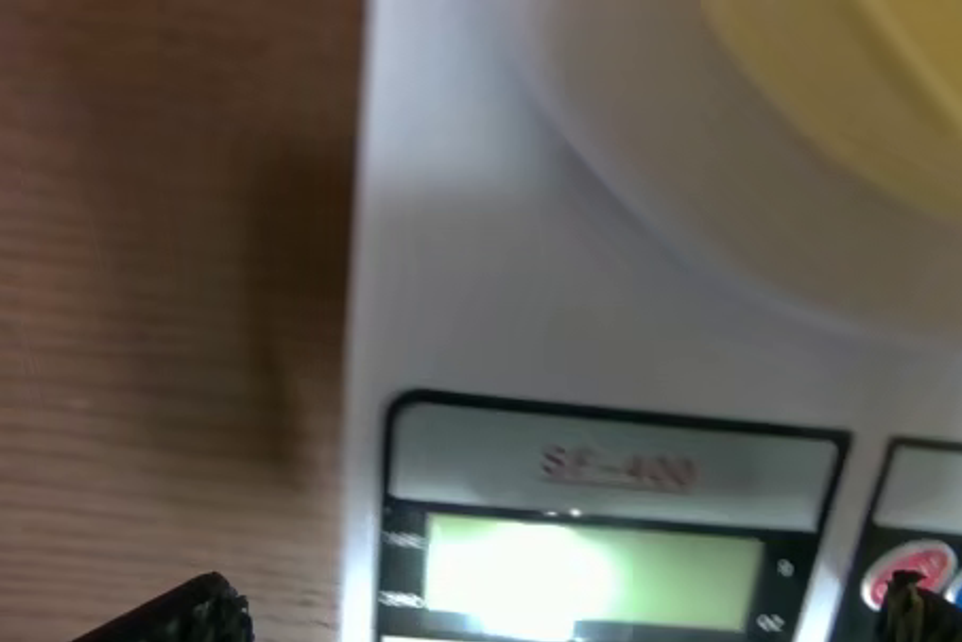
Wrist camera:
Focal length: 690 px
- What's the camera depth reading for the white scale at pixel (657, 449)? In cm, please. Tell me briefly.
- Estimated at 10.0 centimeters.
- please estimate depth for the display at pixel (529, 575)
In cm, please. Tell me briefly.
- Maybe 10.6 centimeters.
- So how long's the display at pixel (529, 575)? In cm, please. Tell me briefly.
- Probably 5.1 centimeters.
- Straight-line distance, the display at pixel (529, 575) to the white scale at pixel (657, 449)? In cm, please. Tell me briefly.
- Roughly 2.8 centimeters.
